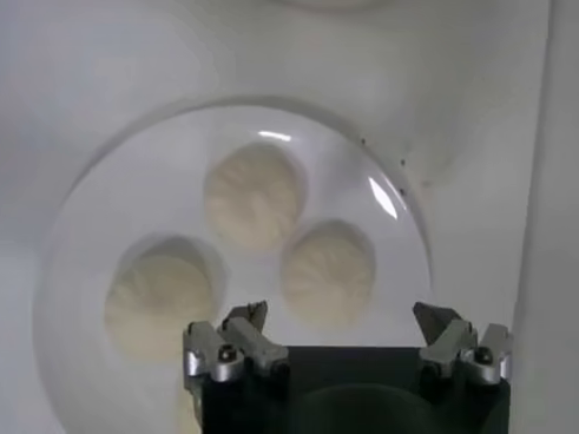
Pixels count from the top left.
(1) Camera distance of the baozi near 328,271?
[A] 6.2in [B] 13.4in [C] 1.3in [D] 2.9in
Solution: [B] 13.4in
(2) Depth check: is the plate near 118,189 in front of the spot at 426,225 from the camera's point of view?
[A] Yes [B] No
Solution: [A] Yes
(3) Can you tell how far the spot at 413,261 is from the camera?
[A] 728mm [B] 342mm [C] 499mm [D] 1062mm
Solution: [B] 342mm
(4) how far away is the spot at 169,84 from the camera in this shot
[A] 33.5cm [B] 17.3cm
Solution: [A] 33.5cm
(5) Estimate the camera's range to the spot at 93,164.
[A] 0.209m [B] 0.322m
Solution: [B] 0.322m
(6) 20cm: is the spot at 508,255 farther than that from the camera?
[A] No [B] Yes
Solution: [B] Yes
